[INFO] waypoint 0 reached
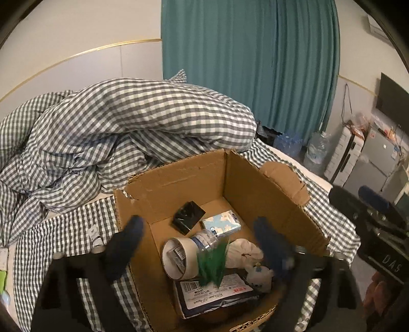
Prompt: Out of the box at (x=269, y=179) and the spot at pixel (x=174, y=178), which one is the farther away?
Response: The spot at pixel (x=174, y=178) is the more distant one.

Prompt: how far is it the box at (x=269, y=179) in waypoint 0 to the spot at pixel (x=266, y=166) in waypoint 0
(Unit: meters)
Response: ~0.026 m

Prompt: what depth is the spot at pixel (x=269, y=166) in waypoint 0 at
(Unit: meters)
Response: 0.261 m from the camera.

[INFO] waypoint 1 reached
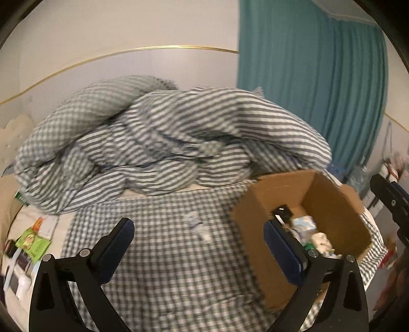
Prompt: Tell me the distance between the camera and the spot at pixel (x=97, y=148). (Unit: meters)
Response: Roughly 0.421 m.

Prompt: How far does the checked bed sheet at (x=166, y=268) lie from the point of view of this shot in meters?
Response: Its depth is about 0.314 m.

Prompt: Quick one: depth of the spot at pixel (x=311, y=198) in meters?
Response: Somewhere near 0.403 m.

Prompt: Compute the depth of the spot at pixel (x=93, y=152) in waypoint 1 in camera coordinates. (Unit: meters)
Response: That's 0.418 m.

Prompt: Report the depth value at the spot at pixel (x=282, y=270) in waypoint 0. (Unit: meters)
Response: 0.067 m.

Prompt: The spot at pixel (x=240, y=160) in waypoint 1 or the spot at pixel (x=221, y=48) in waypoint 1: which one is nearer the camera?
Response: The spot at pixel (x=240, y=160) in waypoint 1, by the look of it.

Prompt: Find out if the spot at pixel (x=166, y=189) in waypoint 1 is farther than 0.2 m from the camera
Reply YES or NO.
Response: YES

